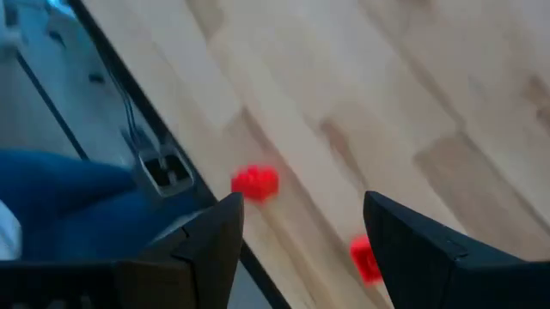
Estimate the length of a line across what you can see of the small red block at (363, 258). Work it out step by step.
Physical size ≈ 3.7 cm
Edges: (356, 238), (372, 283)
Size in pixels = √((372 − 356)² + (283 − 238)²) = 48 px
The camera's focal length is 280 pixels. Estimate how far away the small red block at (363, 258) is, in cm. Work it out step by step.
Depth = focal length × physical size ÷ size in pixels = 280 × 3.7 ÷ 48 = 21.6 cm
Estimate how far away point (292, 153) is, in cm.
24.8
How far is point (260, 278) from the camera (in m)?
0.29
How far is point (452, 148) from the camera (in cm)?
19.5
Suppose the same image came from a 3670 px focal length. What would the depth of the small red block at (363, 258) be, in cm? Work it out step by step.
Depth = focal length × physical size ÷ size in pixels = 3670 × 3.7 ÷ 48 = 282.9 cm
